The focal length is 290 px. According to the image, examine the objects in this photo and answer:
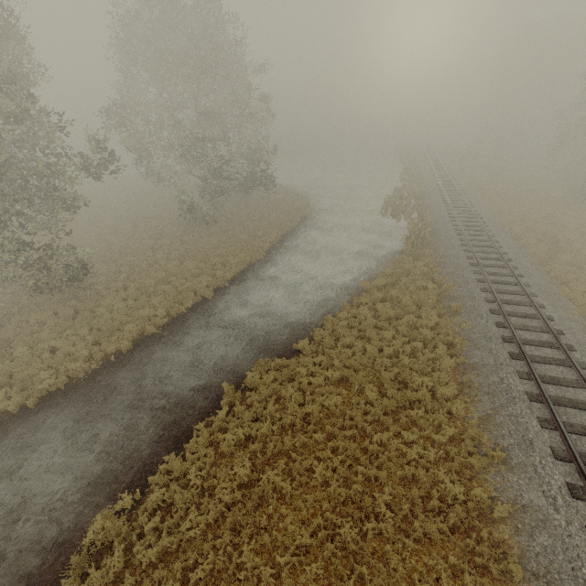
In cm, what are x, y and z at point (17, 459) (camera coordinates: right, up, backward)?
(-934, -564, -995)

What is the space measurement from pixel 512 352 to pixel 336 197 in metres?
27.5

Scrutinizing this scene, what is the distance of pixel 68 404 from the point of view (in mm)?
11695

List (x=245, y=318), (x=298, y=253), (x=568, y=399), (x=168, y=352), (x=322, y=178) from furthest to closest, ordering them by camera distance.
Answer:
(x=322, y=178), (x=298, y=253), (x=245, y=318), (x=168, y=352), (x=568, y=399)

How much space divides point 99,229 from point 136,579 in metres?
29.1

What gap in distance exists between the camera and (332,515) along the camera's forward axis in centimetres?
764

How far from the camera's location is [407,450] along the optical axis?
29.3 feet

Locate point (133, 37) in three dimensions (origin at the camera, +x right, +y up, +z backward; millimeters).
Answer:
(-11213, 17960, -20562)

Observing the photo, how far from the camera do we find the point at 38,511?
28.1 feet

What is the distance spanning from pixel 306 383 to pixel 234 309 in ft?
22.6

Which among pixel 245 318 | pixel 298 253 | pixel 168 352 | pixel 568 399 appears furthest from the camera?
pixel 298 253

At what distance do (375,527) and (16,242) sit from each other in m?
18.5

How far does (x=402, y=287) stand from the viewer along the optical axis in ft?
55.8

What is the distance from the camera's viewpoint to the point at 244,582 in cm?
693

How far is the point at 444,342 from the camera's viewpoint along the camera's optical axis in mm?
13227

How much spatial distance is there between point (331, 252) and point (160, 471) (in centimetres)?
1737

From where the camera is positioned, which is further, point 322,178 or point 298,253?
point 322,178

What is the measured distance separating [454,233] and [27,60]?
88.5ft

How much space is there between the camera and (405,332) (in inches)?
531

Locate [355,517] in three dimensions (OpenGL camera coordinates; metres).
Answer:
(1.61, -5.78, -7.54)

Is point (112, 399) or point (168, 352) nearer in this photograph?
point (112, 399)

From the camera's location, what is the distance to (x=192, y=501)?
8.39 metres

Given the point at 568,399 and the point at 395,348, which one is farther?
the point at 395,348
